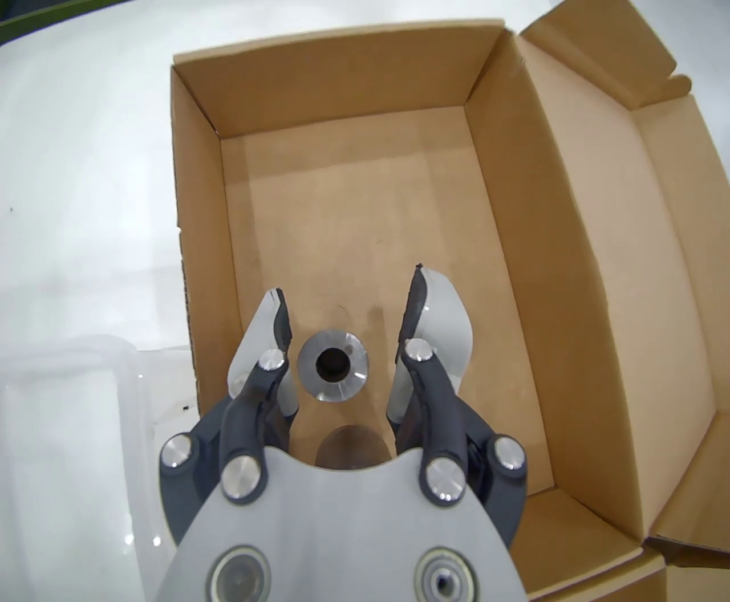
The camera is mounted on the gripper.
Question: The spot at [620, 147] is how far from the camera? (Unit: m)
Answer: 0.193 m

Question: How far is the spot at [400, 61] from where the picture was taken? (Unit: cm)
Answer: 17.2 cm

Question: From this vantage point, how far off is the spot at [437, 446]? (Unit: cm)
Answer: 6.1 cm

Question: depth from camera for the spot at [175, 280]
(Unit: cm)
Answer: 19.6 cm

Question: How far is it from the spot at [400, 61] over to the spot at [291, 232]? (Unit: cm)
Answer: 13.5 cm

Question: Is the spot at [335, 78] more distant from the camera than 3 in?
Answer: yes

